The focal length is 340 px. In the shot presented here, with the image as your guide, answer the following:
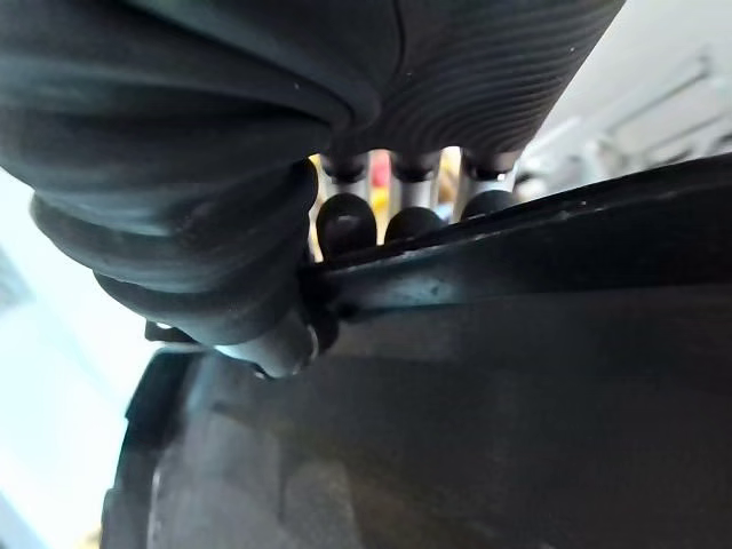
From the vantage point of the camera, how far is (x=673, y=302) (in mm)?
81

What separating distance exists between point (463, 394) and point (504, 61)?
3.49 inches

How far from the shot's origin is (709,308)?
0.075 metres

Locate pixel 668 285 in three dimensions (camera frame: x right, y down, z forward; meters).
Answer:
(0.074, -0.001, 0.080)

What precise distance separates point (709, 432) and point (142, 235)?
0.123 metres

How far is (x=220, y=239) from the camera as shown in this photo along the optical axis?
67 millimetres

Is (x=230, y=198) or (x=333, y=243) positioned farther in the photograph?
(x=333, y=243)

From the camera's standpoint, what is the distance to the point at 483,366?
0.107 m

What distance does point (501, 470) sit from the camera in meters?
0.097

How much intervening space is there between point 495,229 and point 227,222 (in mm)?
68

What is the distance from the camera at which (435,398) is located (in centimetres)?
11.3

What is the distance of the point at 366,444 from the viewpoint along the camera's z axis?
0.398 feet

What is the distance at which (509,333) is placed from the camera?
10.5 cm

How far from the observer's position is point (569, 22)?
6.2 centimetres

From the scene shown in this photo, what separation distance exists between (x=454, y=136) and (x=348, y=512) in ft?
0.408

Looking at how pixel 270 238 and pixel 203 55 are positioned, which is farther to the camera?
pixel 270 238

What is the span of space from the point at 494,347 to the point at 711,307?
1.97 inches

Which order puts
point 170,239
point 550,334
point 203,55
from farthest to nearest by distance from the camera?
point 550,334, point 170,239, point 203,55

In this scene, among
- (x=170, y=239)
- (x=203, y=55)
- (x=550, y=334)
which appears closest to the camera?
(x=203, y=55)

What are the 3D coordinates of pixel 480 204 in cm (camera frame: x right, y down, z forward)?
(4.4, -2.9, 12.0)

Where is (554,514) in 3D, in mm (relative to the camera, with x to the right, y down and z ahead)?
(51, 58, 87)

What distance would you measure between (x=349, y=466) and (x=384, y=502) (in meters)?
0.017

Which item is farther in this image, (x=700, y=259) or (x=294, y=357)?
(x=294, y=357)
